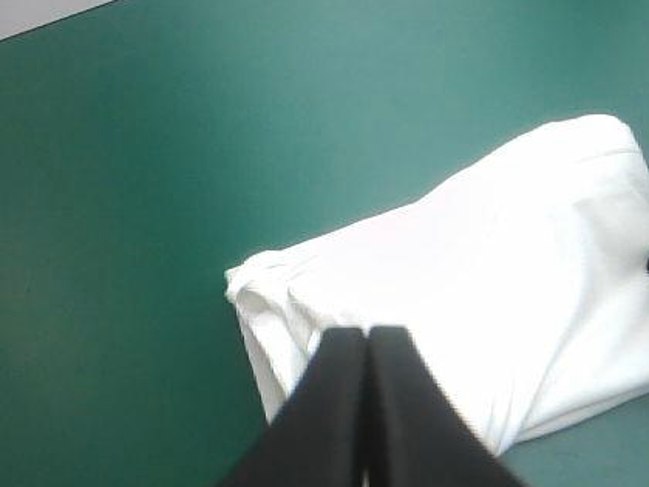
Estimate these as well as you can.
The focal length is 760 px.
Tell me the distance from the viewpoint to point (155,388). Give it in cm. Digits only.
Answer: 46.6
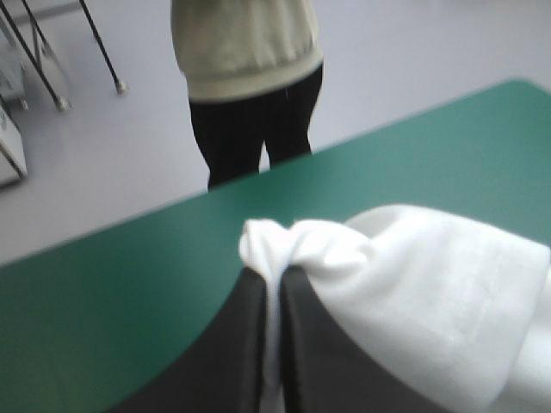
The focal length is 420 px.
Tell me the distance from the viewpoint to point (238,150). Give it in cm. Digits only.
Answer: 102.7
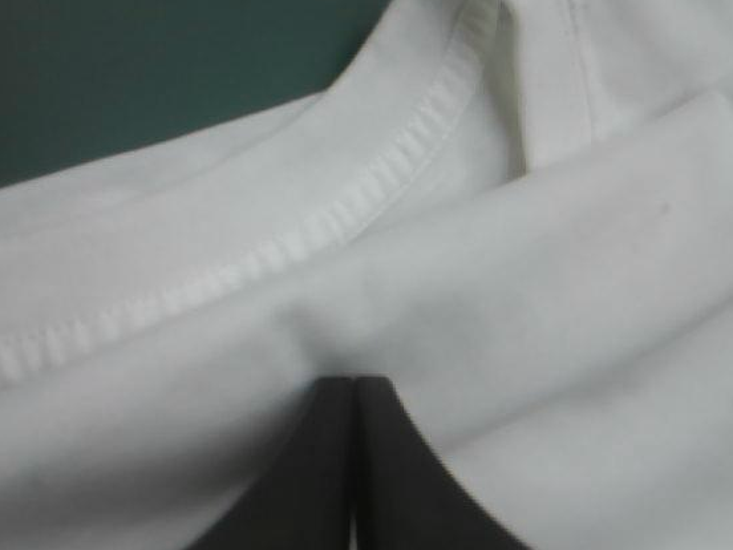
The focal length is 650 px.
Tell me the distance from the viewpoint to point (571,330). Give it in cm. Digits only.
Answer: 14.3
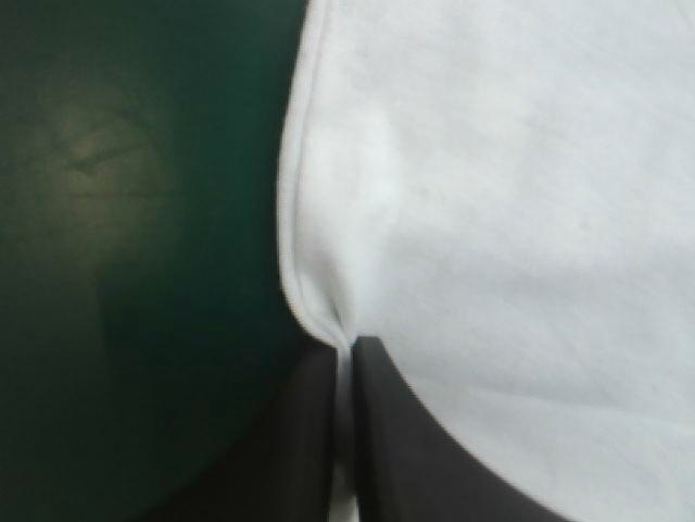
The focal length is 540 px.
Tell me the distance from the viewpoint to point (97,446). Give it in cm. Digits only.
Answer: 10.7
